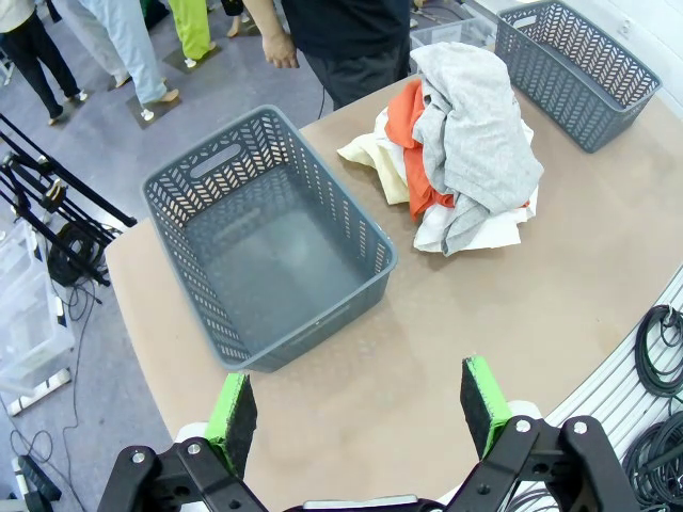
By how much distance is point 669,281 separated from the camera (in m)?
0.477

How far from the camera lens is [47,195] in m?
0.928

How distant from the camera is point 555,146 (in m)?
0.591

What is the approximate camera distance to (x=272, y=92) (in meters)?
1.918

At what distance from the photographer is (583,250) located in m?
0.513

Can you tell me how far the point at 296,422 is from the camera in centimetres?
46.1

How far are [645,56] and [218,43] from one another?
98.85 inches

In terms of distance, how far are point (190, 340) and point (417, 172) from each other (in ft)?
1.279

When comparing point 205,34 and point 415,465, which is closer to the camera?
point 415,465

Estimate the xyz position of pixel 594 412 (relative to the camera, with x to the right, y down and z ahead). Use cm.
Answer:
(45.1, 27.4, 53.6)

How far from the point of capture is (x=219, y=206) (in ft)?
1.948

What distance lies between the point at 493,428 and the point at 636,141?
0.794m

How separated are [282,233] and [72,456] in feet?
5.110

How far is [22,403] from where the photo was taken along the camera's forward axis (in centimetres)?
129.2

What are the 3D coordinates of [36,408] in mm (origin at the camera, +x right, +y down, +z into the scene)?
(-1438, 720, 1325)

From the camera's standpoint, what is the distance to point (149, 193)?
0.492 metres

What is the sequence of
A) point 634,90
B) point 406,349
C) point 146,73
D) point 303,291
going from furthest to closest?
point 146,73, point 634,90, point 303,291, point 406,349

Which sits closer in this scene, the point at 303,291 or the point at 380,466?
the point at 380,466

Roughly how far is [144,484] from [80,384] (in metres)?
1.760

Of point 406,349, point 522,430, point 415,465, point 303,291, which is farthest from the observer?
point 303,291

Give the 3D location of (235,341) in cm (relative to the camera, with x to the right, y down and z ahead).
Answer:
(-13.3, 10.9, 47.4)

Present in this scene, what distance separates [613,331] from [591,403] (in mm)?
175

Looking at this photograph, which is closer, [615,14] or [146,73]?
[615,14]
